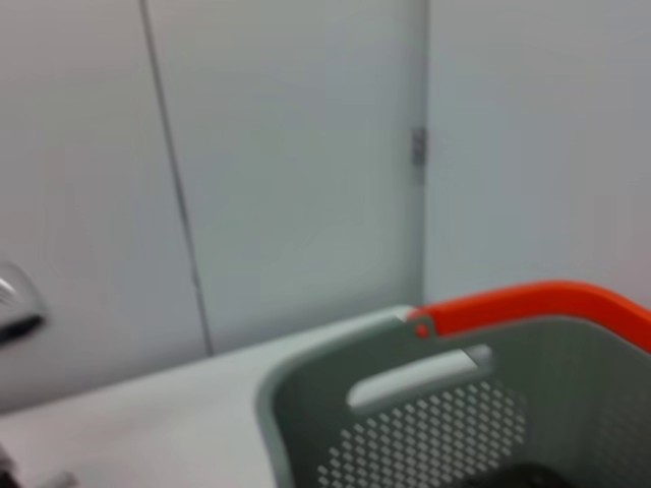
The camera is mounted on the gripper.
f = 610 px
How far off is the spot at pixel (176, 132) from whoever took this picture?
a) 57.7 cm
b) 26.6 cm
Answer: a)
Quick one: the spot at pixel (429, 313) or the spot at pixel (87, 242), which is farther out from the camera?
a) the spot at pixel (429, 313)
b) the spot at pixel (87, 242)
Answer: b)
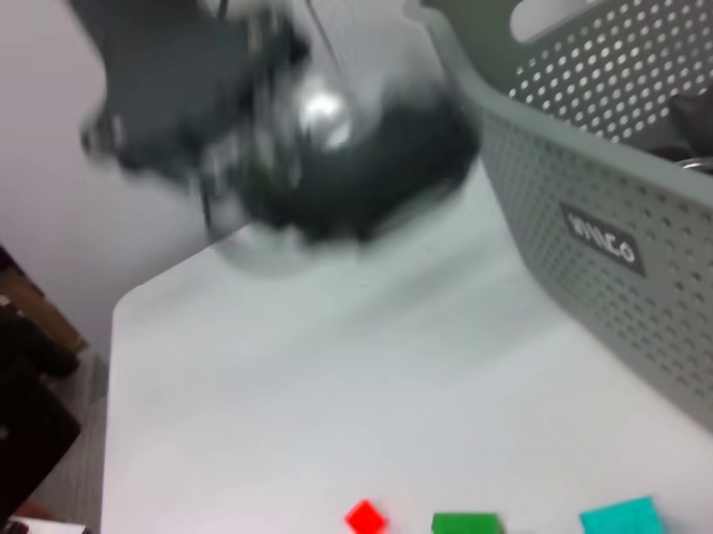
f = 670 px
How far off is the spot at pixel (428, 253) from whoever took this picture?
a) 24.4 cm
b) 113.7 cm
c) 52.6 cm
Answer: c)
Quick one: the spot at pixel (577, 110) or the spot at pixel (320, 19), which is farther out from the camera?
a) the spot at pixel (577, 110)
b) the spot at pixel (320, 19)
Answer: b)
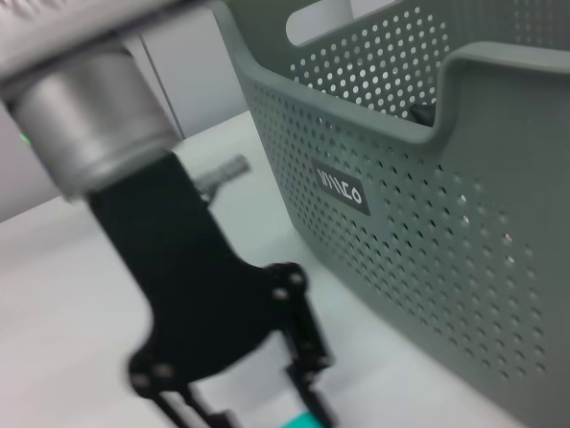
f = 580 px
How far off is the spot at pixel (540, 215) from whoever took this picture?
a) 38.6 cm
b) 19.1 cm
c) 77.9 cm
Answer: b)
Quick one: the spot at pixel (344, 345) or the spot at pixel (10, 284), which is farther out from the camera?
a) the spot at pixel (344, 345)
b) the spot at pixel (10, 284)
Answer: b)
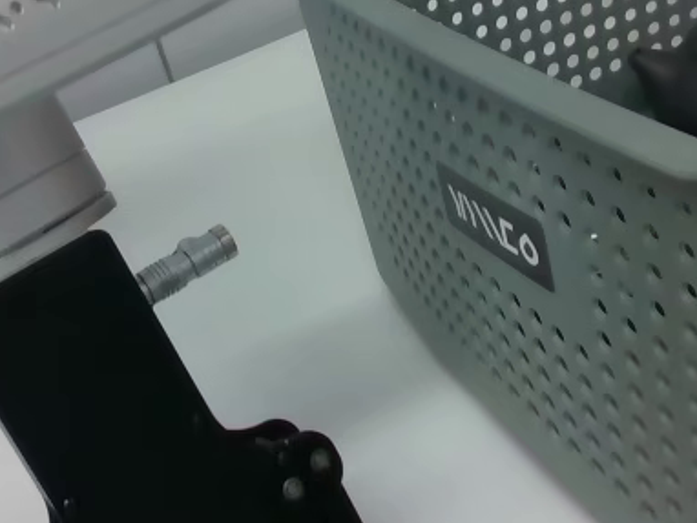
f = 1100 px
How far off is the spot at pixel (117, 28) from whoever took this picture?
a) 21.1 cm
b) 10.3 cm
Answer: a)
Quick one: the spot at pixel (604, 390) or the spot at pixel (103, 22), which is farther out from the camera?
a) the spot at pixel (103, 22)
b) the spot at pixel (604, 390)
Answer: b)
